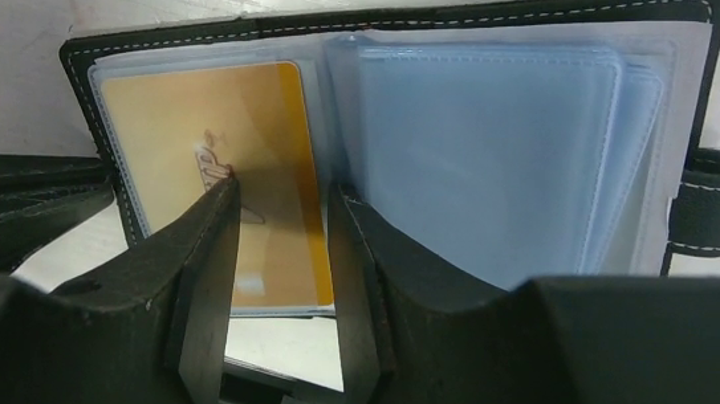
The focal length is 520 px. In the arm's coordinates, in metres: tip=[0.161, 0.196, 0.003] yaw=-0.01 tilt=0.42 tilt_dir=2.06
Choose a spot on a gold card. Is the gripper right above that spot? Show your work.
Gold card: at (194, 126)
Where the gripper would land: (283, 188)
Gap right in the picture ≈ -0.025 m
Gap up in the picture ≈ 0.018 m
Picture right, in the arm's axes = (cos(yaw), sin(yaw)) = (cos(-0.01), sin(-0.01)) = (1.000, -0.010)
Picture up, in the arm's axes = (-sin(yaw), cos(yaw)) = (0.010, 1.000)
Move = gap right * picture right + gap up * picture up = -0.025 * (1.000, -0.010) + 0.018 * (0.010, 1.000) = (-0.025, 0.018) m
Target = tip + move = (0.161, 0.196) + (-0.025, 0.018) = (0.136, 0.214) m
Length of the move = sqrt((-0.025)^2 + 0.018^2) = 0.031 m
Lined up (within 0.02 m)? 0.031 >= 0.02, so no
